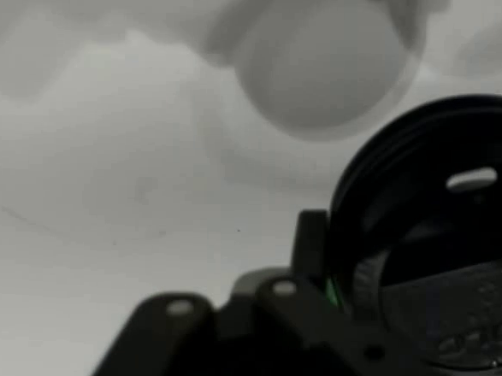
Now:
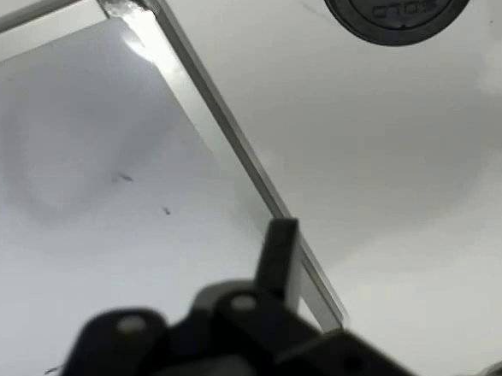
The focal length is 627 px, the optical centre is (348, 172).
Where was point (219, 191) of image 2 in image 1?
out of view
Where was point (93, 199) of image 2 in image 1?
out of view
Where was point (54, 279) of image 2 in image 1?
out of view
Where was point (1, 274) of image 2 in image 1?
out of view
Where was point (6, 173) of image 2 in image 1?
out of view
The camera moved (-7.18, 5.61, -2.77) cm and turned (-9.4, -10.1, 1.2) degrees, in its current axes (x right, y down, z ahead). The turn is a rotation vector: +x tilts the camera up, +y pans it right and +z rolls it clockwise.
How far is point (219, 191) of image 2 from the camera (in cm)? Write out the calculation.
In image 1: out of view, so can't triangulate
Estimated depth ≈ 35.6 cm
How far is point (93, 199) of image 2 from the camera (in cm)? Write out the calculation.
In image 1: out of view, so can't triangulate
Estimated depth ≈ 35.3 cm
